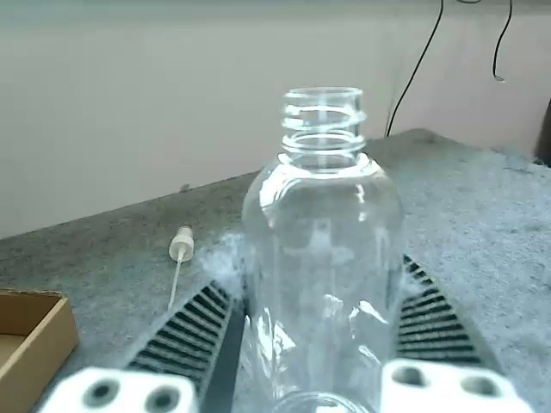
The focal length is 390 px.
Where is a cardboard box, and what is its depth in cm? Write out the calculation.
Location: (39, 335)
Endpoints: (39, 292), (39, 397)
Size in pixels = 397 - 292 = 105 px
Actual size ≈ 6.9 cm
Depth = focal length * actual size / size in pixels = 390 * 6.9 / 105 = 25.6 cm
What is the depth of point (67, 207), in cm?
44.3
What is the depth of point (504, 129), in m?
0.94
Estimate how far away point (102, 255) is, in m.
0.39
